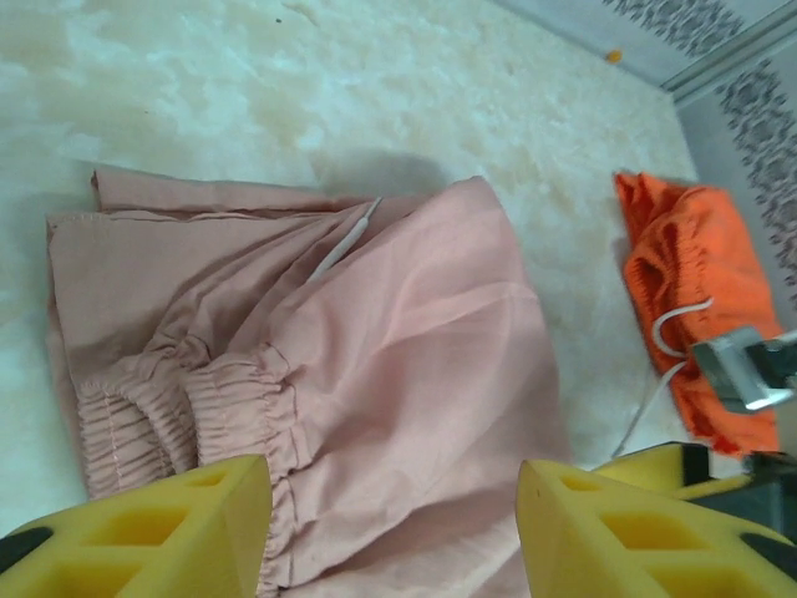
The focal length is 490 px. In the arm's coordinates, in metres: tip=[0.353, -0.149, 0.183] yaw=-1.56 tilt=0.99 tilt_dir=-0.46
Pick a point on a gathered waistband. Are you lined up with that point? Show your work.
Gathered waistband: pixel (235, 399)
Going straight down, the gripper lands at: (183, 491)
Error right in the picture: about -0.001 m
Error up in the picture: about 0.033 m
Picture right, in the arm's axes = (cos(yaw), sin(yaw)) = (cos(-1.56), sin(-1.56)) = (0.011, -1.000)
Picture up, in the arm's axes = (-sin(yaw), cos(yaw)) = (1.000, 0.011)
Move = error right * picture right + error up * picture up = -0.001 * (0.011, -1.000) + 0.033 * (1.000, 0.011) = (0.033, 0.001) m
Goal = tip + move = (0.353, -0.149) + (0.033, 0.001) = (0.386, -0.148) m
Length of the move = sqrt(0.033^2 + 0.001^2) = 0.033 m
Lined up (within 0.02 m)? 0.033 >= 0.02, so no
